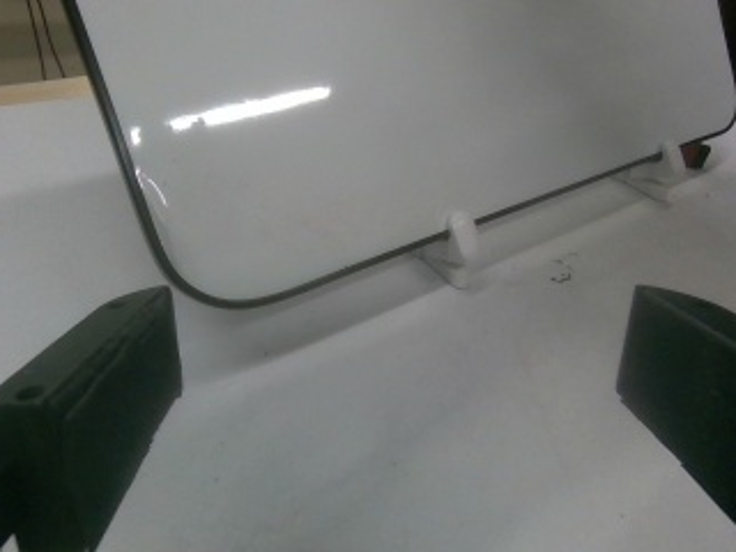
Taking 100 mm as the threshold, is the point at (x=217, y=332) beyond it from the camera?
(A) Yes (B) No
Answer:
(A) Yes
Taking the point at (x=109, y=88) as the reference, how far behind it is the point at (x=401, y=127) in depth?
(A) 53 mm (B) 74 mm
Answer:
(A) 53 mm
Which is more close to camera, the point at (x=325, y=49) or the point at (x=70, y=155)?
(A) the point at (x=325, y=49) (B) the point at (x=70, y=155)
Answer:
(A) the point at (x=325, y=49)
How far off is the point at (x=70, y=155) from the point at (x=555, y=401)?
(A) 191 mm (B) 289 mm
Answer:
(B) 289 mm
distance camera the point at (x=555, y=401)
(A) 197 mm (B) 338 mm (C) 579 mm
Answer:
(A) 197 mm
